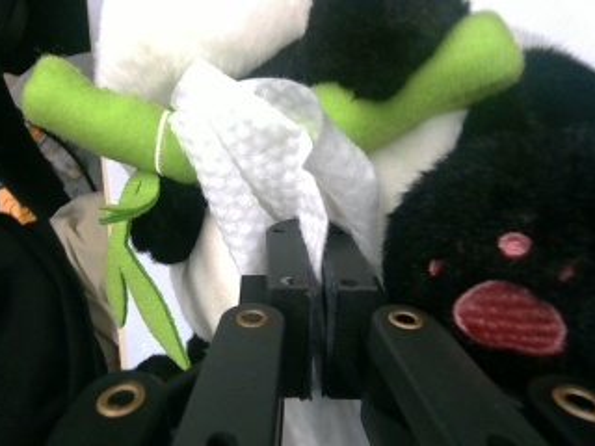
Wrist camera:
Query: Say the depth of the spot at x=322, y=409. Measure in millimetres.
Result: Maybe 89 millimetres.
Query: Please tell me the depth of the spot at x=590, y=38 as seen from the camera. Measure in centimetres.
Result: The camera is 24.0 centimetres from the spot at x=590, y=38.
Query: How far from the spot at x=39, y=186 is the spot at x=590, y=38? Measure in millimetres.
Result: roughly 563 millimetres
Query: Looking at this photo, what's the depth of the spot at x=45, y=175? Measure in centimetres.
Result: 49.6 centimetres or so.
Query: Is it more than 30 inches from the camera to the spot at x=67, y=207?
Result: nope
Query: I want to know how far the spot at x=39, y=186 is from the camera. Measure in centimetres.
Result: 49.7 centimetres from the camera.
